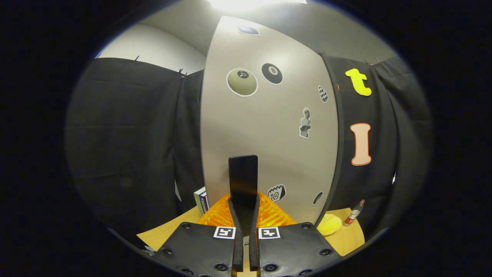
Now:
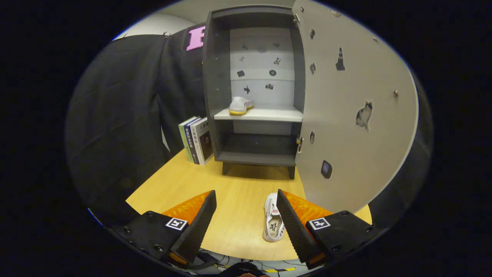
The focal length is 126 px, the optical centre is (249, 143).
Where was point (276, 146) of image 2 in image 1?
hidden
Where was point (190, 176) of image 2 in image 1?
hidden
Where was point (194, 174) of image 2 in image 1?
hidden
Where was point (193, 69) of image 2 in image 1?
hidden
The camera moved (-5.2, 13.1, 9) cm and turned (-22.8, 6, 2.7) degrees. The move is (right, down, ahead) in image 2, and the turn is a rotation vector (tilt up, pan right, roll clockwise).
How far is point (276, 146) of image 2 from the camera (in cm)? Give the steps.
Same point in image 1: hidden, so can't triangulate
Depth: about 62.9 cm
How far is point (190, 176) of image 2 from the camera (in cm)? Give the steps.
Same point in image 1: hidden, so can't triangulate
Depth: about 58.3 cm
